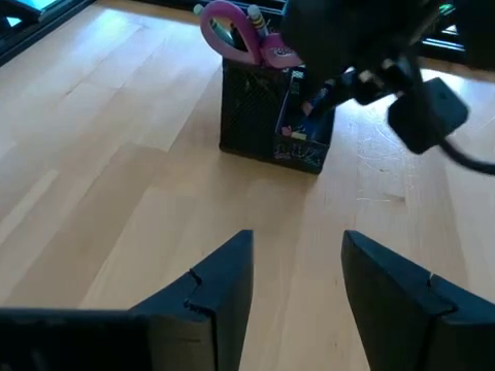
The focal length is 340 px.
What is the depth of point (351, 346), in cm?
23.0
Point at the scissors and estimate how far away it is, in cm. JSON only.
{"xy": [268, 53], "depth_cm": 23.5}
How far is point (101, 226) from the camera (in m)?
0.270
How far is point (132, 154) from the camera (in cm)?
32.5
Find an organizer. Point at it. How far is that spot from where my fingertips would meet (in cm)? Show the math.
Where the fingertips would meet: at (291, 247), depth: about 11.0 cm
Organizer: at (261, 101), depth: about 28.7 cm
Forward = object depth - fingertip depth = 28.7 - 11.0 = 17.7 cm
Right of the fingertips: about -1.0 cm
Down from the fingertips: about -9.4 cm
Straight-line distance = sqrt(forward^2 + right^2 + down^2) = sqrt(17.7^2 + (-1.0)^2 + (-9.4)^2) = 20.1 cm
